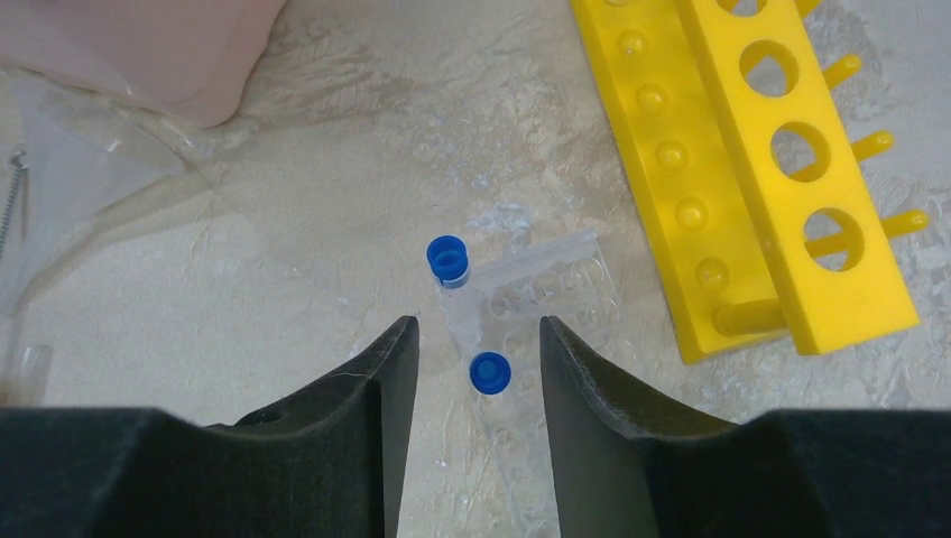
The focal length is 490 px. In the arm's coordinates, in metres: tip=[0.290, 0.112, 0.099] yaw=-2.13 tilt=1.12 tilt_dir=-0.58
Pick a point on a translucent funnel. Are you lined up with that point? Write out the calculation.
Translucent funnel: pixel (93, 159)
Going straight down, the gripper lands at: (471, 348)
Gap right in the picture ≈ -0.186 m
Gap up in the picture ≈ 0.090 m
Picture right, in the arm's axes = (cos(yaw), sin(yaw)) = (cos(-2.13), sin(-2.13)) = (-0.531, -0.848)
Picture up, in the arm's axes = (-sin(yaw), cos(yaw)) = (0.848, -0.531)
Move = gap right * picture right + gap up * picture up = -0.186 * (-0.531, -0.848) + 0.090 * (0.848, -0.531) = (0.175, 0.110) m
Target = tip + move = (0.290, 0.112) + (0.175, 0.110) = (0.465, 0.222) m
Length of the move = sqrt(0.175^2 + 0.110^2) = 0.207 m
Lined up (within 0.02 m)? 0.207 >= 0.02, so no
